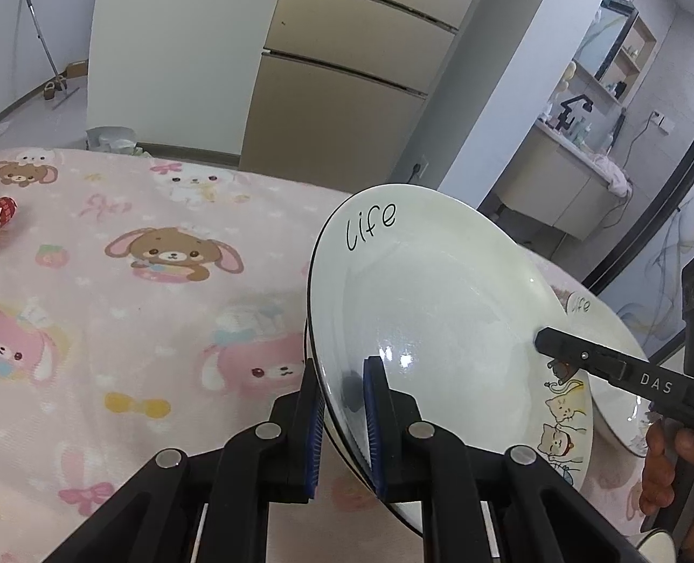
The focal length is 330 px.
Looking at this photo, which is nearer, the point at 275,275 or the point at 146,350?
the point at 146,350

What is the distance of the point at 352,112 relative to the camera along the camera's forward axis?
94.2cm

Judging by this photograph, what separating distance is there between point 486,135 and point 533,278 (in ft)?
3.660

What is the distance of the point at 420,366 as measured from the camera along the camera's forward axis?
0.161 meters

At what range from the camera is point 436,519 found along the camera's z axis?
5.0 cm

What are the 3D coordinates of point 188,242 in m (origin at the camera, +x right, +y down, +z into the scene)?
(-0.111, -0.027, 0.212)

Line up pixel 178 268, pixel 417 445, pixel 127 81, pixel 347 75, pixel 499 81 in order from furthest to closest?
pixel 127 81
pixel 499 81
pixel 347 75
pixel 178 268
pixel 417 445

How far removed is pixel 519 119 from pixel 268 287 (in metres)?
1.267

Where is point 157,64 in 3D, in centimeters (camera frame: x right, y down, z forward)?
(-87.1, -100.2, 109.3)

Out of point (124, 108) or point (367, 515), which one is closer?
point (367, 515)

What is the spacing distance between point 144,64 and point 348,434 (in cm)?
171.8

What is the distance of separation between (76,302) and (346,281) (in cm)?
16.3

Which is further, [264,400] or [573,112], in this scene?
[573,112]

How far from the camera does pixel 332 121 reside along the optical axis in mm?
963

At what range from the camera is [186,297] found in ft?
0.603

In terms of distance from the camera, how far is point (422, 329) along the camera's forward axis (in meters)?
0.173

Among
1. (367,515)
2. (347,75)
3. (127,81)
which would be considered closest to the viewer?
(367,515)

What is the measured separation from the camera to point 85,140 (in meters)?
1.332

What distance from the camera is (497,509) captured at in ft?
0.202

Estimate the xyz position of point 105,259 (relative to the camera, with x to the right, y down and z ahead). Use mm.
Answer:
(-160, -14, 176)

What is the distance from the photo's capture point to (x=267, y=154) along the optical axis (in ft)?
3.374

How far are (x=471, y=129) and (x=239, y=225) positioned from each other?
1.139 metres

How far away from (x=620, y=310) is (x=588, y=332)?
1771 millimetres
